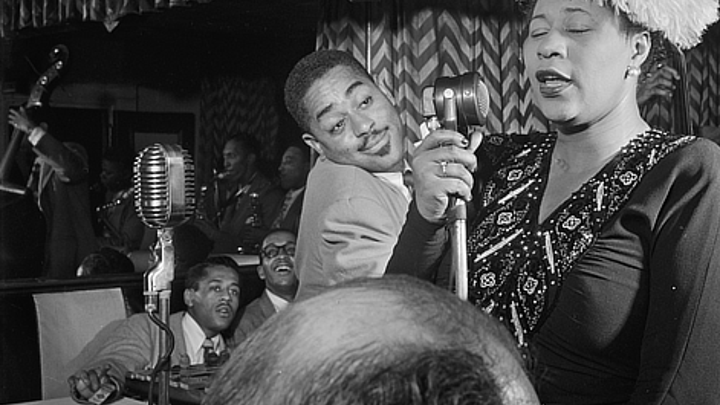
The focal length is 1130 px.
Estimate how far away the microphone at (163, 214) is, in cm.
196.3
